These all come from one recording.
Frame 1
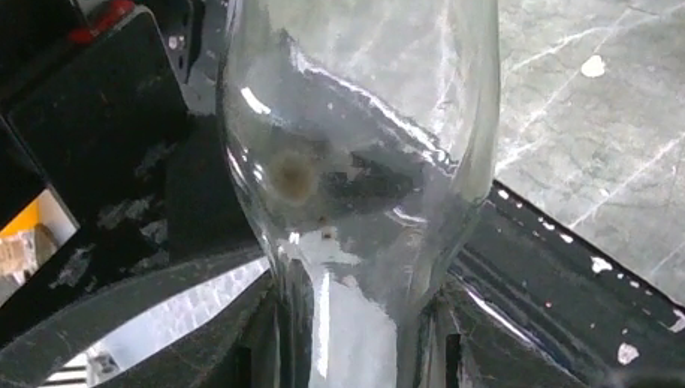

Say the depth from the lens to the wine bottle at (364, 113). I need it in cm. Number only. 12
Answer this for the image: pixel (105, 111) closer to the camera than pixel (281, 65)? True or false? False
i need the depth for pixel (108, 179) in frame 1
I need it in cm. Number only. 19
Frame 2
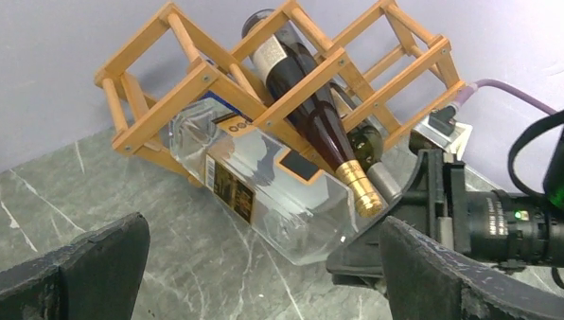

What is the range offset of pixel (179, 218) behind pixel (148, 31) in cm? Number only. 8
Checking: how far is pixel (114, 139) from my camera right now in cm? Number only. 41
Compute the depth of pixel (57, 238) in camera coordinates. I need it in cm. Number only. 49
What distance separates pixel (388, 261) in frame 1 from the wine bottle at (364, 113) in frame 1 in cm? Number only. 3
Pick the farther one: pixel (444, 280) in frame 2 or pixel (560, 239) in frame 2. pixel (560, 239) in frame 2
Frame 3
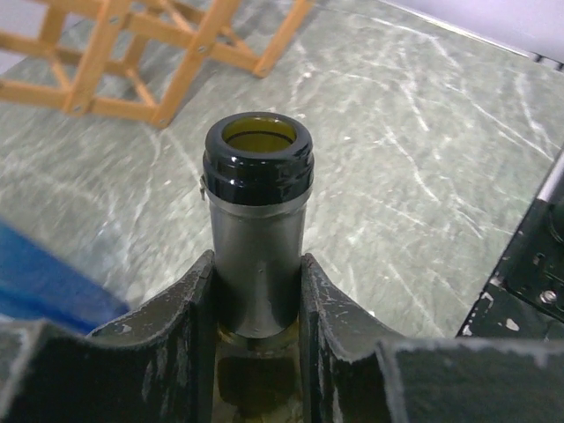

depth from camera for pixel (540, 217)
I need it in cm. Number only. 40
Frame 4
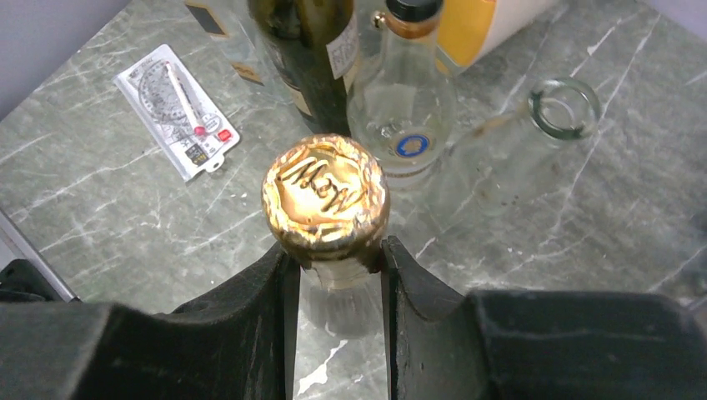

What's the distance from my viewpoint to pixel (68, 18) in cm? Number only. 46
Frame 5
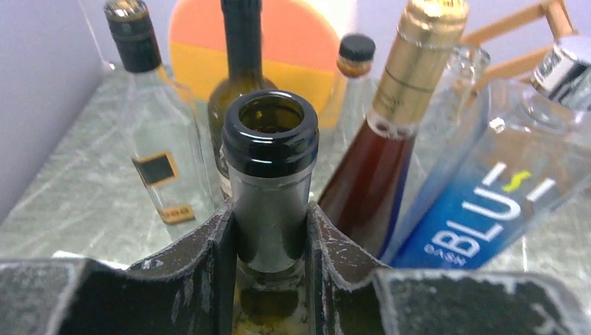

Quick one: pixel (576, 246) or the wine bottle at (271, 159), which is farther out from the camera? pixel (576, 246)
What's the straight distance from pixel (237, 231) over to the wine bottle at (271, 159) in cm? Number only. 4
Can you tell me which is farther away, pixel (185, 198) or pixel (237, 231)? pixel (185, 198)
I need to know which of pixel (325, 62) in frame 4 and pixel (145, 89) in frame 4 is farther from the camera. pixel (145, 89) in frame 4
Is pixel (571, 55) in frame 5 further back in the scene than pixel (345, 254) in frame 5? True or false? True
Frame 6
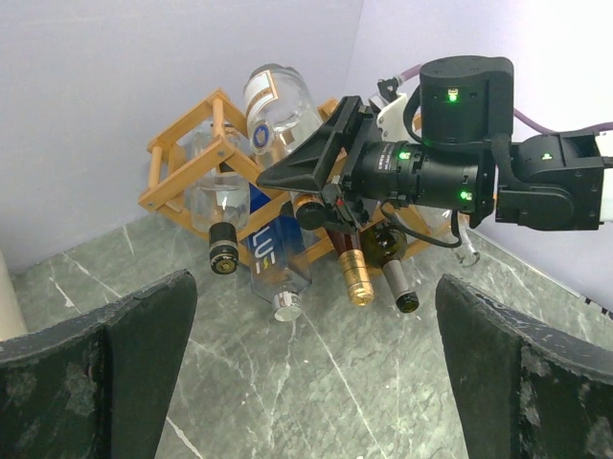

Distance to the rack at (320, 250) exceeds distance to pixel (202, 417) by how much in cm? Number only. 13
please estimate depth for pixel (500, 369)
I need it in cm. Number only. 9
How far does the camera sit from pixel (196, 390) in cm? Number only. 48
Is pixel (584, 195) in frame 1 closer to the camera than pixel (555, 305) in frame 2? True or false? False
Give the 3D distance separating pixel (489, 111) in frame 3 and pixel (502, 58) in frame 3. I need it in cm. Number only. 10
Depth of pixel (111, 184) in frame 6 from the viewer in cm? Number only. 61
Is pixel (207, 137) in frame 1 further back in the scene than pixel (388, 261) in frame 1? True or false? True
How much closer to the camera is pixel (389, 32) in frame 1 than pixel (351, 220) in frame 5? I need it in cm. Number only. 12
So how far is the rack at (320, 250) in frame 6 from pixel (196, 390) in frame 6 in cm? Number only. 24
